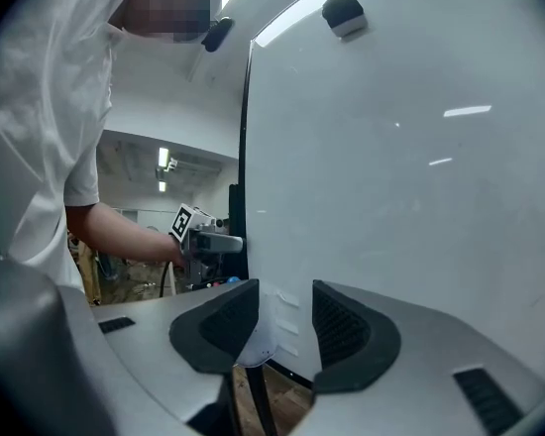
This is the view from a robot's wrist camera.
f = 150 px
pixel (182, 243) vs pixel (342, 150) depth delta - 14.2 cm
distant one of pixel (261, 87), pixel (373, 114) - pixel (261, 87)
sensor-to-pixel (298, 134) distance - 17.2 cm
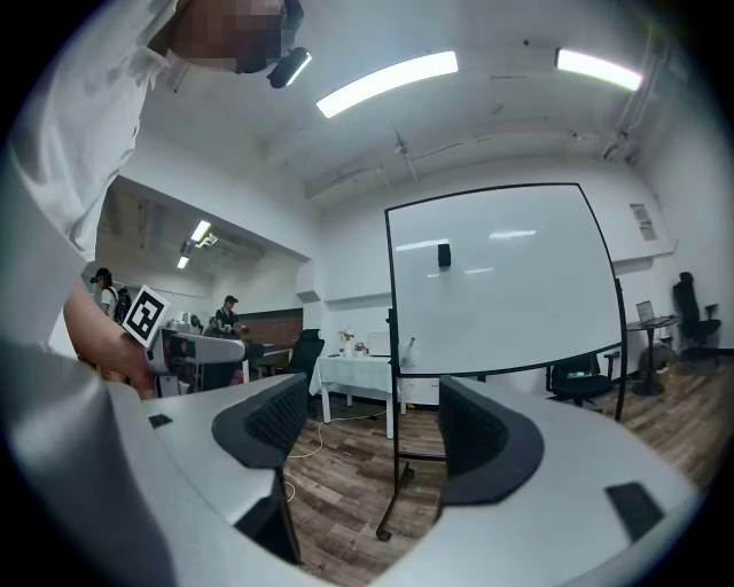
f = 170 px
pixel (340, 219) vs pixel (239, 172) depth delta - 123.0 cm
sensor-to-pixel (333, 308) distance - 269.0 cm
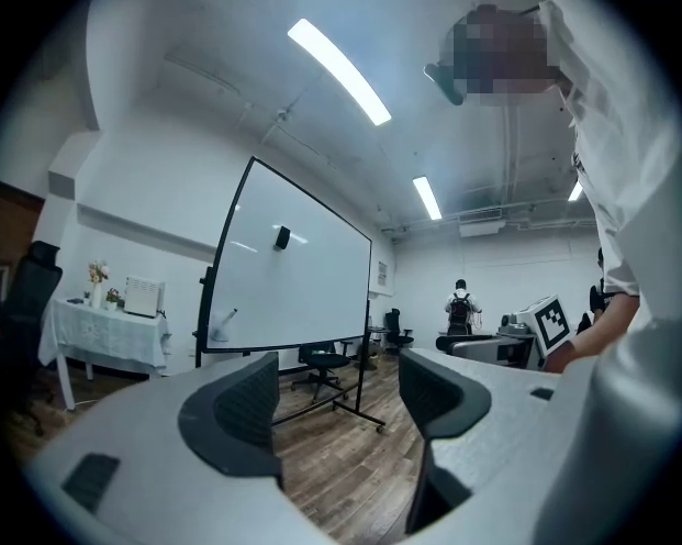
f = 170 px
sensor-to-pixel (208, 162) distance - 139.7 cm
